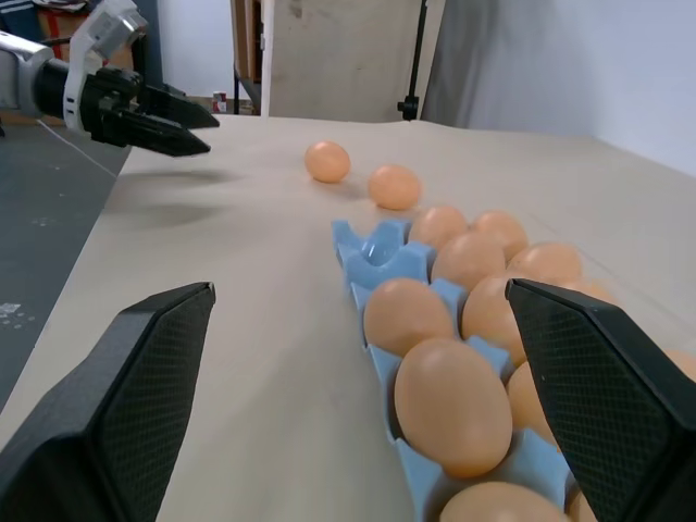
check: width of the egg located at (450, 399) < 3 inches? Reply YES or NO.

YES

How far does the egg located at (450, 399) lie from the point of view of this shot? No need to be exact. Reply in plain English.

The z-distance from the camera to the egg located at (450, 399) is 6 inches.

